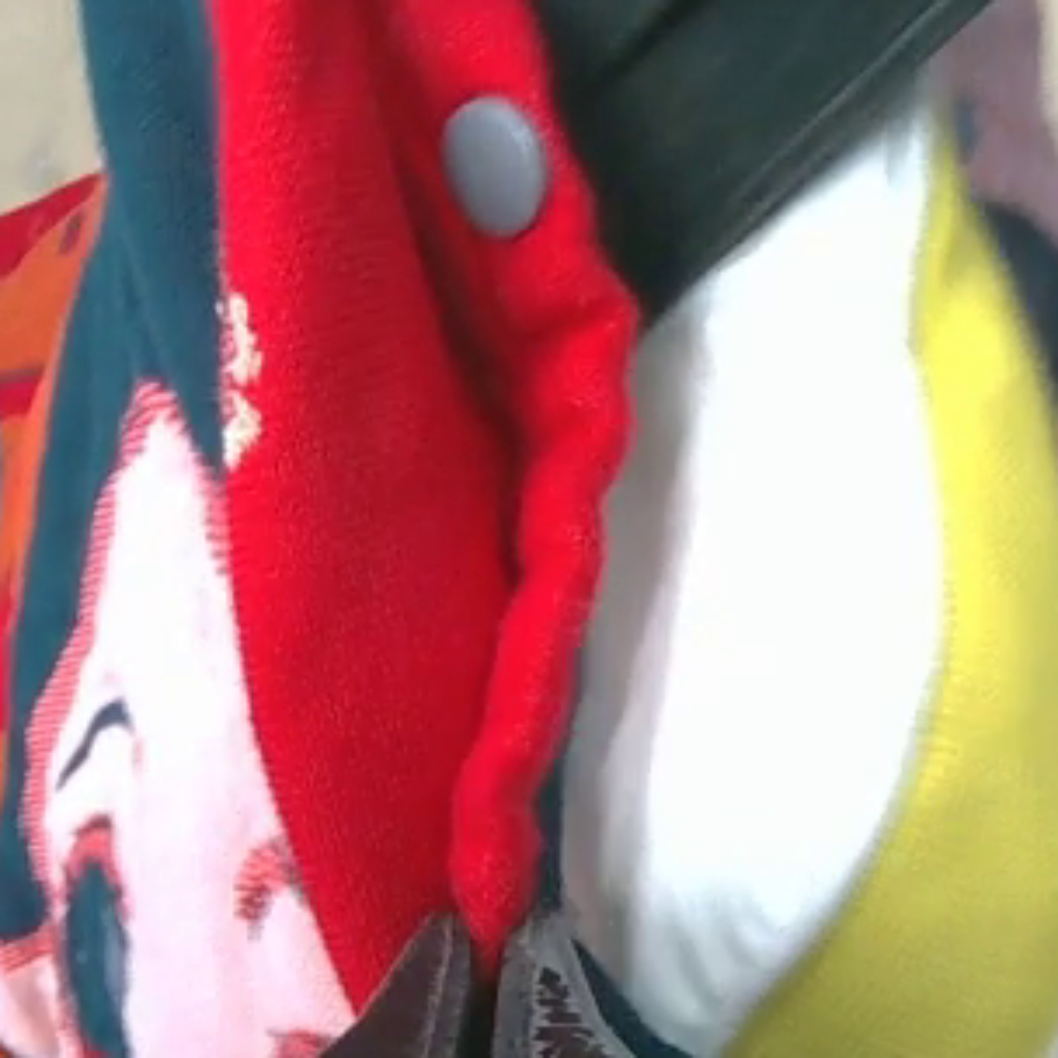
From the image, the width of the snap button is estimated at 11 millimeters.
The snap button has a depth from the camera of 145 millimeters.
